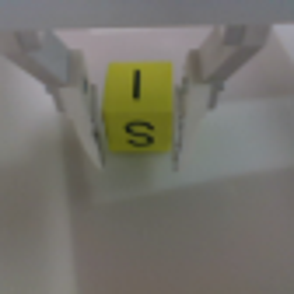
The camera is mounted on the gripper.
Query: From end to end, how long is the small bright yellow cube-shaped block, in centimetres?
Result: 4.4
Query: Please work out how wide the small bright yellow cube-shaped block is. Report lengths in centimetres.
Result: 3.1
